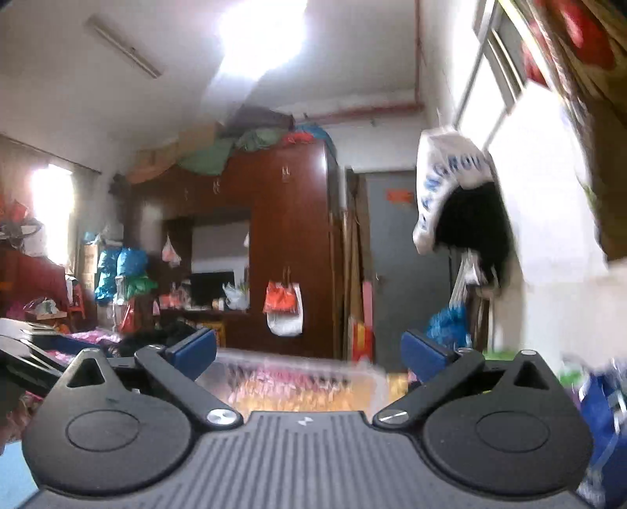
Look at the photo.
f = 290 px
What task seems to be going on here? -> Possibly handling items in a plastic container
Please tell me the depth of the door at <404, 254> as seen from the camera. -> 2.60 metres
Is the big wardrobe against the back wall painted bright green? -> No, the wardrobe is a dark reddish brown.
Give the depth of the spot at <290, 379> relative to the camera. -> 0.38 metres
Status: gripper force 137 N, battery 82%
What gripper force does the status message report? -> The status message reports a gripper force of 137 N.
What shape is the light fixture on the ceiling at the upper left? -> It is a long, thin, straight tube shape.
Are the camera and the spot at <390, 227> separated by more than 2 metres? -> yes
